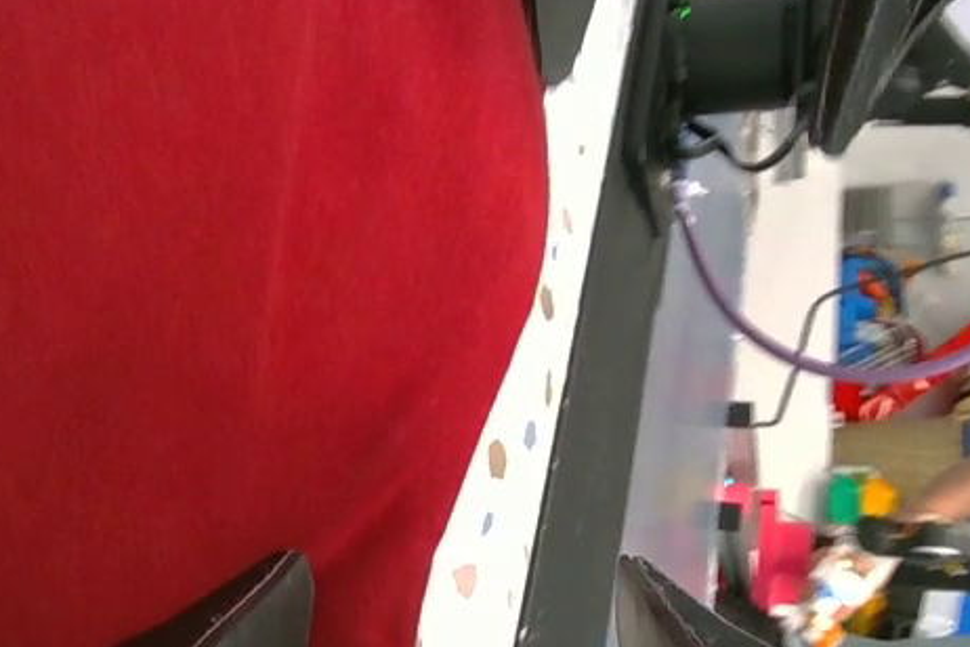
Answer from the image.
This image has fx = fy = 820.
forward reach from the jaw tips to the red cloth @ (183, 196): 22 millimetres
